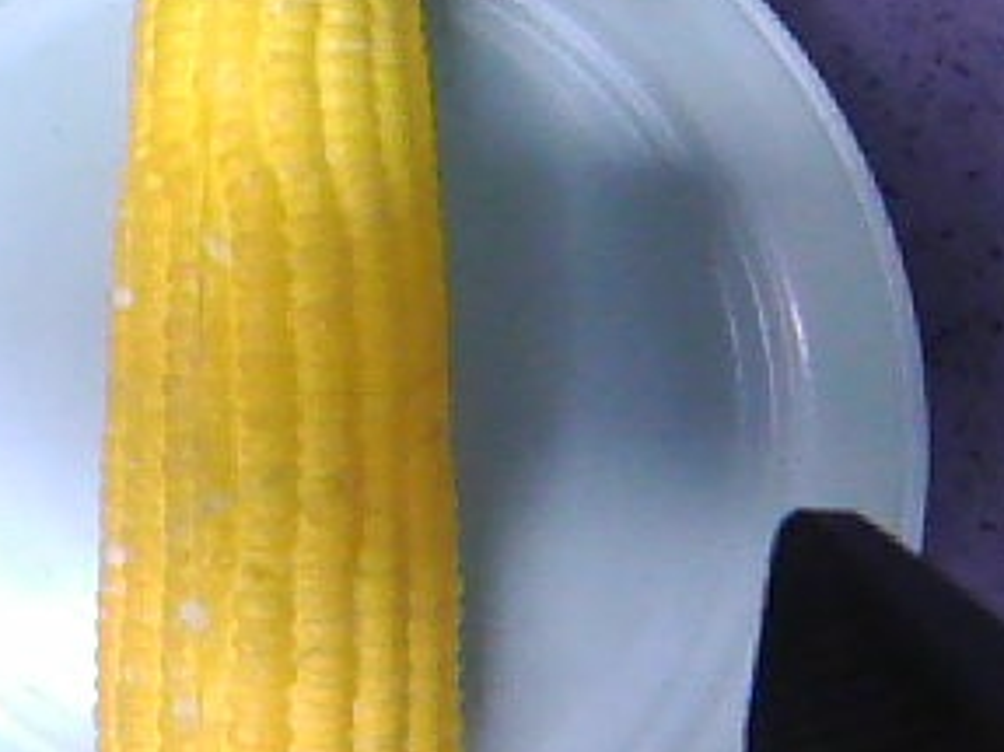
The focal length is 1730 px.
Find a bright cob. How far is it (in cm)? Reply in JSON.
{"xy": [267, 117], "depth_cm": 22.5}
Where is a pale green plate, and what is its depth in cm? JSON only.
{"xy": [648, 327], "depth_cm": 26.8}
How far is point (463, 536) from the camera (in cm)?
26.5
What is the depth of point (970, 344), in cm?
27.8
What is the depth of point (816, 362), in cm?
26.1
